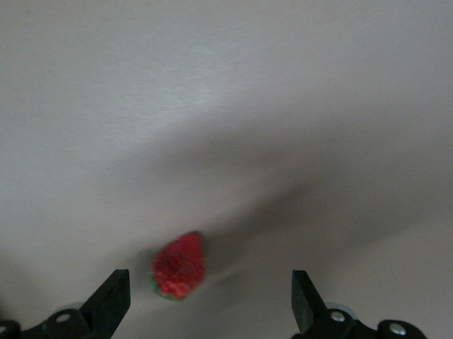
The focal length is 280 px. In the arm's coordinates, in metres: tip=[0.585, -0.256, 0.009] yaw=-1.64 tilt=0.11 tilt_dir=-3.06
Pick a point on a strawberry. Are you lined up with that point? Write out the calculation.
Strawberry: pixel (178, 266)
Spot straight below the gripper: (212, 262)
Gap right in the image ≈ -0.018 m
Gap up in the image ≈ 0.012 m
Image right, in the arm's axes = (cos(yaw), sin(yaw)) = (cos(-1.64), sin(-1.64)) = (-0.069, -0.998)
Image up, in the arm's axes = (-sin(yaw), cos(yaw)) = (0.998, -0.069)
Move = gap right * image right + gap up * image up = -0.018 * (-0.069, -0.998) + 0.012 * (0.998, -0.069) = (0.013, 0.017) m
Goal = tip + move = (0.585, -0.256) + (0.013, 0.017) = (0.598, -0.239) m
Distance to move = sqrt(0.013^2 + 0.017^2) = 0.021 m
Lined up (within 0.02 m)? 0.021 >= 0.02, so no
